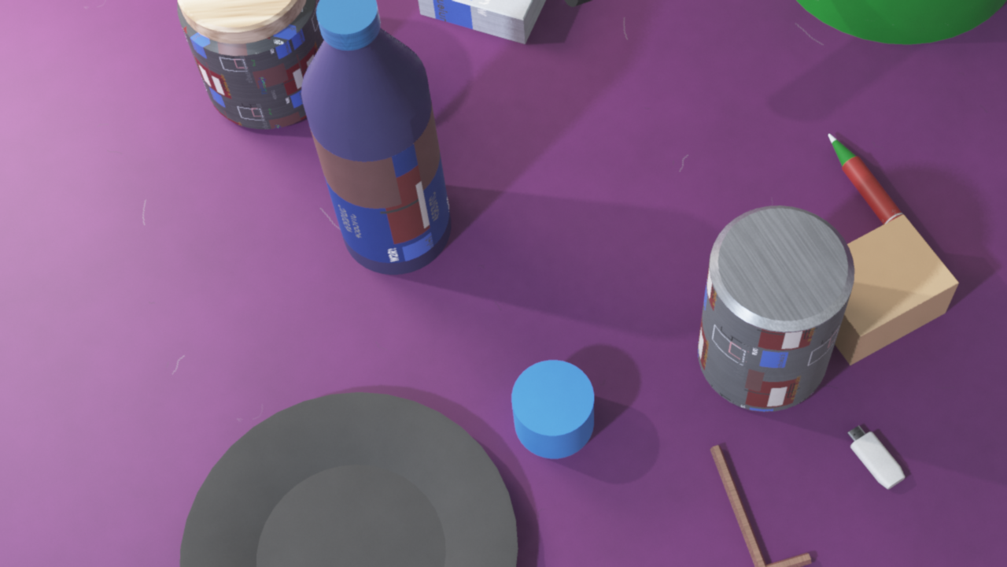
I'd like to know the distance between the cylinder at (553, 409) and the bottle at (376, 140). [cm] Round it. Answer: 18
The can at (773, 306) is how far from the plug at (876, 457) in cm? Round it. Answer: 13
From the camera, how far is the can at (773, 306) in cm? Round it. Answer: 76
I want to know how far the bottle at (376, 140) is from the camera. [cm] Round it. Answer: 78
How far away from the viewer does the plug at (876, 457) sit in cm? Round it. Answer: 83
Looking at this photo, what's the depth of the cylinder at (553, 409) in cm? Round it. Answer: 82
